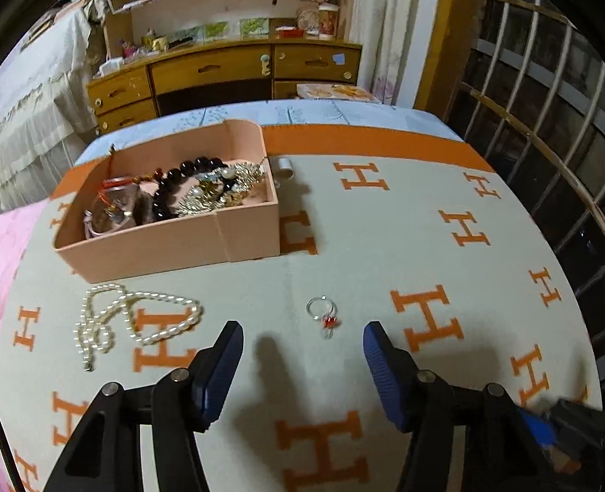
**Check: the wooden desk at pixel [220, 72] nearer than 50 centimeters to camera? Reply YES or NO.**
NO.

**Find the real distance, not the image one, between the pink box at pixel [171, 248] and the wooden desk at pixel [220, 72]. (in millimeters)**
955

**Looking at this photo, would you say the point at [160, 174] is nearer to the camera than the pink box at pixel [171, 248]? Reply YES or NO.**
NO.

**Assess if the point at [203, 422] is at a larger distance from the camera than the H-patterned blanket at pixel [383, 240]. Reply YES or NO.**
NO.

